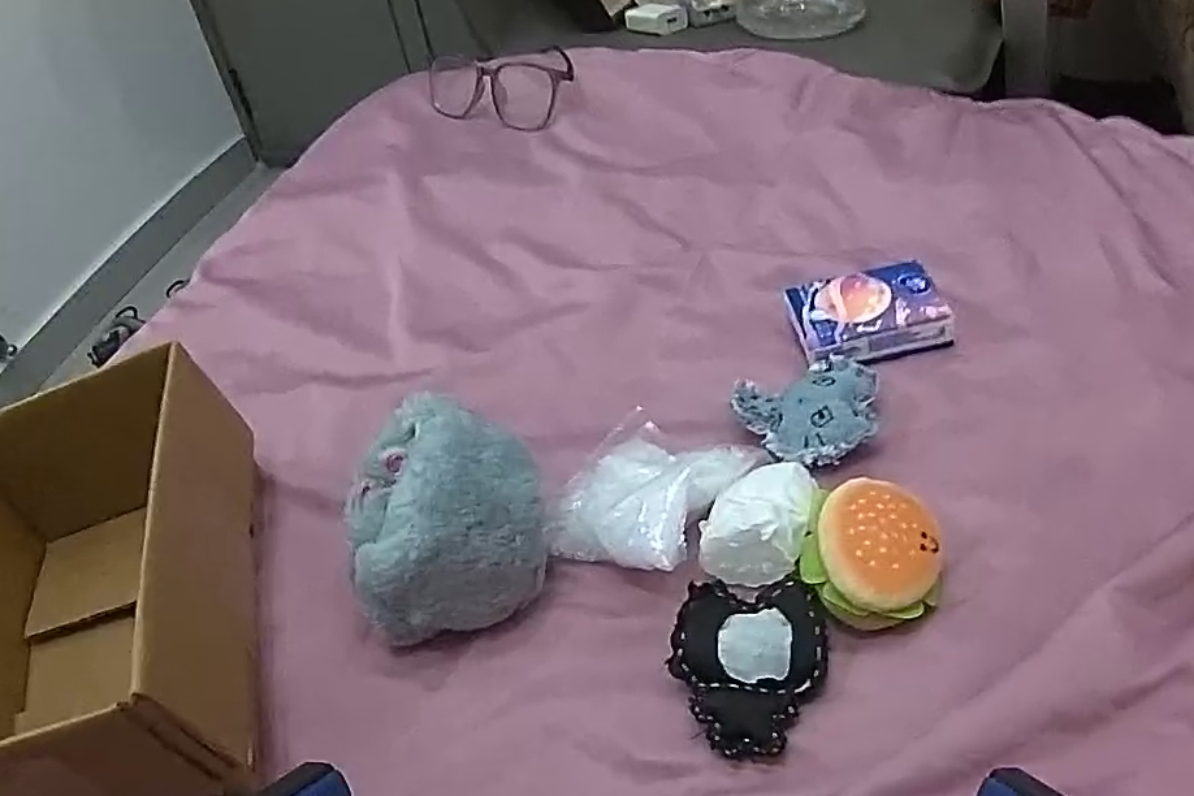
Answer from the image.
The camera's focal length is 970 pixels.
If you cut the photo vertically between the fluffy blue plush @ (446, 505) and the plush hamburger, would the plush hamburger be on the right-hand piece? yes
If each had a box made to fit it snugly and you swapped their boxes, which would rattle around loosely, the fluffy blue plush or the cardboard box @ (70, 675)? the fluffy blue plush
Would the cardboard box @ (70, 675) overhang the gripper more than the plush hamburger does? yes
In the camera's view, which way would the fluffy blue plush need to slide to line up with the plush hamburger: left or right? right
